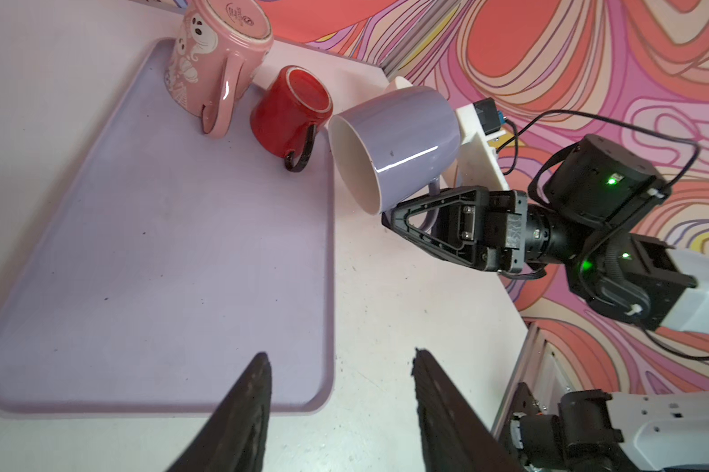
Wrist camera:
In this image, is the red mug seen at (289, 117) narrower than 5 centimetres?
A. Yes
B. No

B.

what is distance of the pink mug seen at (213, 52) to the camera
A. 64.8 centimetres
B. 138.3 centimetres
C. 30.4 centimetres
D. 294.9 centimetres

C.

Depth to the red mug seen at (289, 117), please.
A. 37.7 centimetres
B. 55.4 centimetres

A.

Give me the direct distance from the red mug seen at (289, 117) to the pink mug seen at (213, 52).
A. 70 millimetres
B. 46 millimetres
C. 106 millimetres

C.

